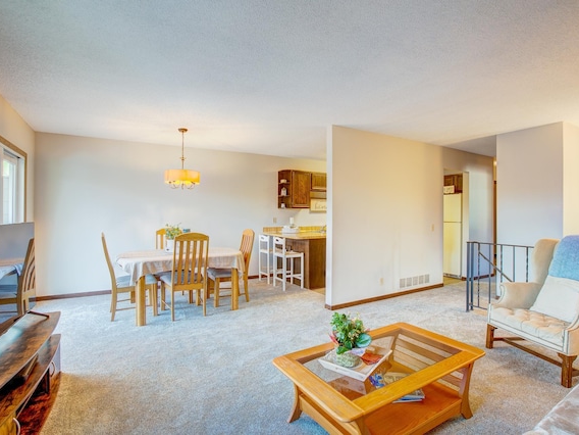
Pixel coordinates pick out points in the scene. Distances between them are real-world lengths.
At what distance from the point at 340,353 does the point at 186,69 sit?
240 centimetres

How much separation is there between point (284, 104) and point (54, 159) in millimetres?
3655

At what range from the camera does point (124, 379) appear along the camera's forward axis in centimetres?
250

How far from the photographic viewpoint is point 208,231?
19.3 ft

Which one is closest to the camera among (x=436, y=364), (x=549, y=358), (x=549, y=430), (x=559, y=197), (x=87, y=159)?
(x=549, y=430)

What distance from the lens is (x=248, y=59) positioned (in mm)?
2429

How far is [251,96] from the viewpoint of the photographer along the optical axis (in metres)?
3.19

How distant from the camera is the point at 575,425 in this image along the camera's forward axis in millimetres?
1243

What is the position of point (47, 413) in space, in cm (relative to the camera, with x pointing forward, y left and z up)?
(201, 146, -118)

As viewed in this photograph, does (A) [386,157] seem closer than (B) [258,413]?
No

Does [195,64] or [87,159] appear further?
[87,159]

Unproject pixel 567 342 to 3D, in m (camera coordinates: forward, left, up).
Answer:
(2.17, -1.96, -0.88)

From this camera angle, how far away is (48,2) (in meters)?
1.81

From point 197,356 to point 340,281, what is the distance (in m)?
2.16

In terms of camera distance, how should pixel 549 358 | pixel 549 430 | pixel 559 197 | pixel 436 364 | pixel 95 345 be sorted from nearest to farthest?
1. pixel 549 430
2. pixel 436 364
3. pixel 549 358
4. pixel 95 345
5. pixel 559 197

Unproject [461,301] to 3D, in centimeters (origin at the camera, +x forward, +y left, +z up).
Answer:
(448, -246, -120)

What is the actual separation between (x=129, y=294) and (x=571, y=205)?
20.7 ft

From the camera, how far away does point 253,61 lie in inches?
96.8

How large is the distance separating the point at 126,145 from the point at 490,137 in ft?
18.7

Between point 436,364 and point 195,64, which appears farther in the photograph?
point 195,64

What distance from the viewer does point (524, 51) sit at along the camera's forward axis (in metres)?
2.21

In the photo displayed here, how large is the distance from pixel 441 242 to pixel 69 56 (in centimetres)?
552

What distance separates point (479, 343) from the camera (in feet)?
9.93
